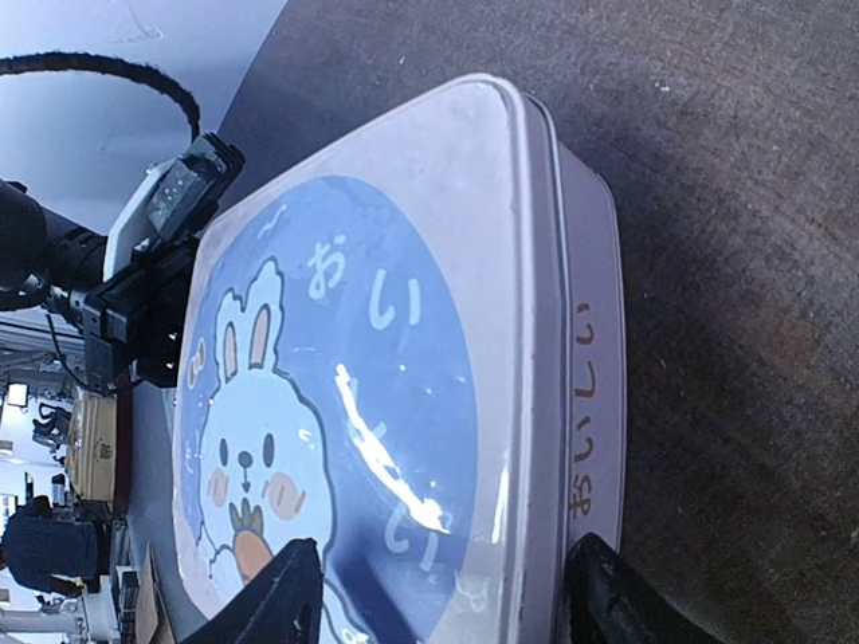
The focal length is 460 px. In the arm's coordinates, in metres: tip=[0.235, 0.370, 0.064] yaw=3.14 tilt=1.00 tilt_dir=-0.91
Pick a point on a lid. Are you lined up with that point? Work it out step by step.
Lid: pixel (368, 342)
Where the gripper would land, going straight down: (443, 562)
Error right in the picture ≈ -0.005 m
Error up in the picture ≈ 0.049 m
Picture right, in the arm's axes = (cos(yaw), sin(yaw)) = (cos(3.14), sin(3.14)) = (-1.000, 0.002)
Picture up, in the arm's axes = (-sin(yaw), cos(yaw)) = (-0.002, -1.000)
Move = error right × picture right + error up × picture up = -0.005 × (-1.000, 0.002) + 0.049 × (-0.002, -1.000) = (0.005, -0.049) m
Goal = tip + move = (0.235, 0.370) + (0.005, -0.049) = (0.240, 0.321) m
Distance to move = √(0.005² + (-0.049)²) = 0.049 m
Lined up (within 0.02 m)? 0.049 ≥ 0.02, so no
